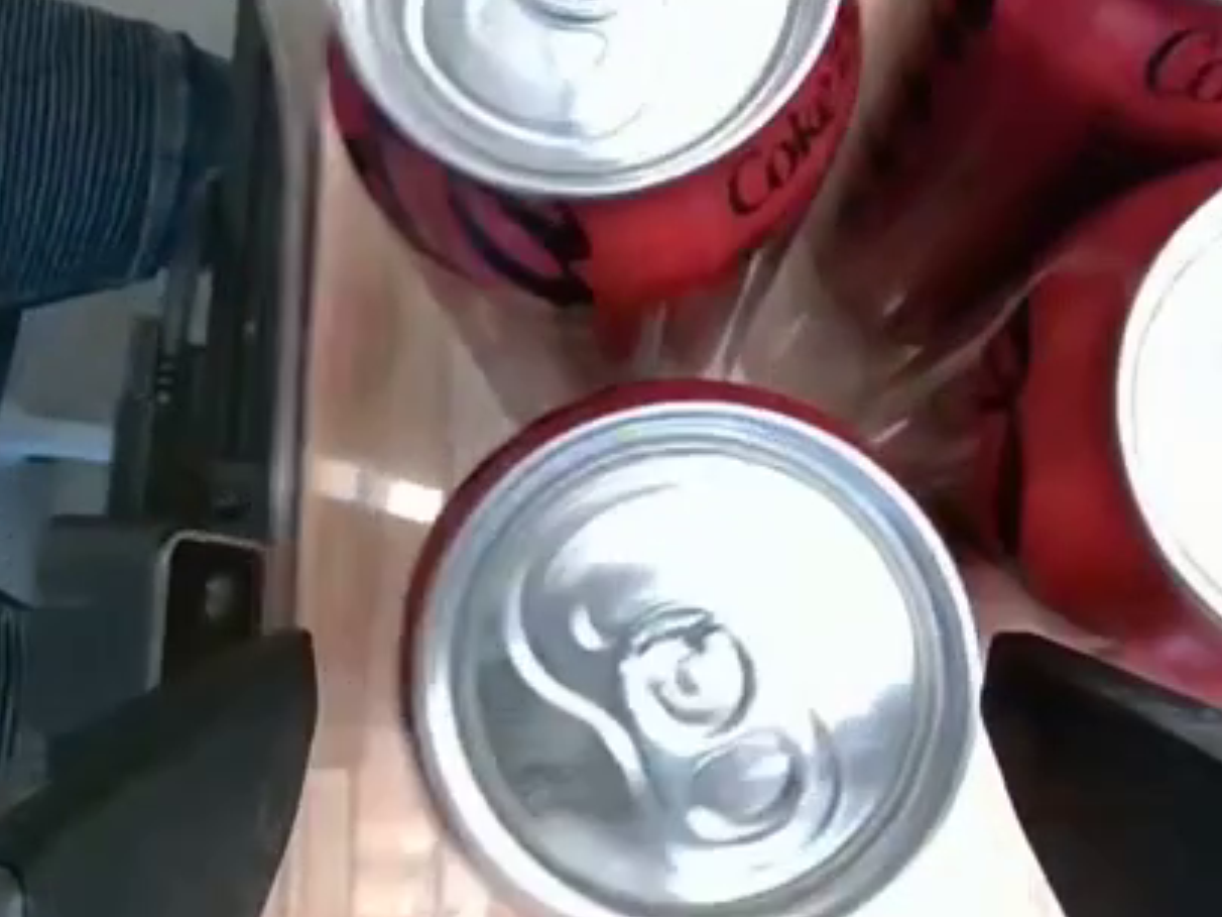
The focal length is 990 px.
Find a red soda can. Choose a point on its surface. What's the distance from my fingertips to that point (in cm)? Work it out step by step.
Where the fingertips would meet: at (654, 673), depth ≈ 10.9 cm
Red soda can: at (594, 104), depth ≈ 9.9 cm
Forward = object depth − fingertip depth = 9.9 − 10.9 = -1.0 cm
Right of the fingertips ≈ -0.7 cm
Down from the fingertips ≈ -5.9 cm
Straight-line distance = √(forward² + right² + down²) = √((-1.0)² + (-0.7)² + (-5.9)²) = 6.0 cm
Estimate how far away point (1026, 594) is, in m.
0.115
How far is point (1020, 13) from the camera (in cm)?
11.3
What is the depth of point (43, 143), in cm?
52.0
